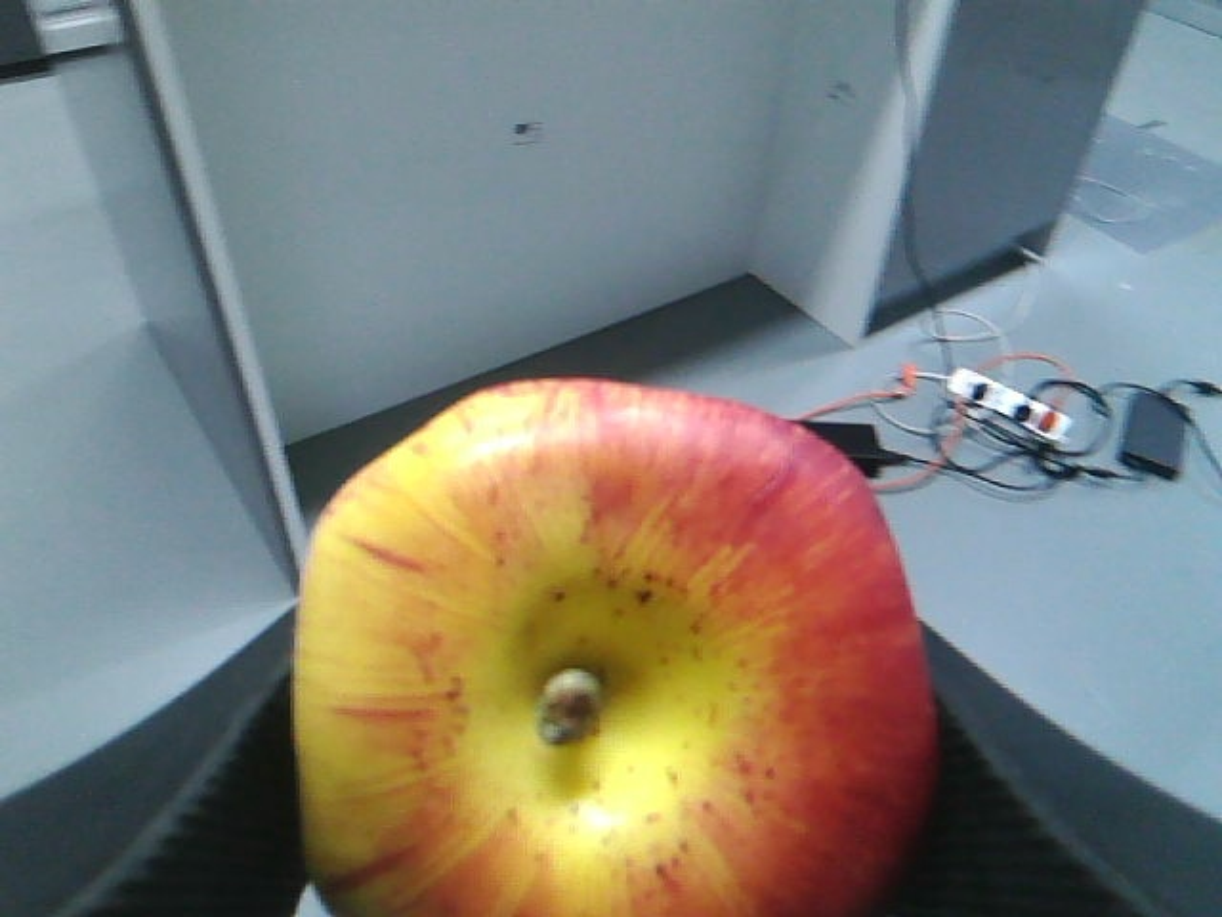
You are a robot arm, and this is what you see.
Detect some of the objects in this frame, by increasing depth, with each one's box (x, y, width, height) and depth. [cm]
black power adapter: [798, 418, 109, 60], 161.1 cm
white power strip: [947, 369, 124, 74], 169.1 cm
black power adapter: [1119, 392, 69, 88], 170.8 cm

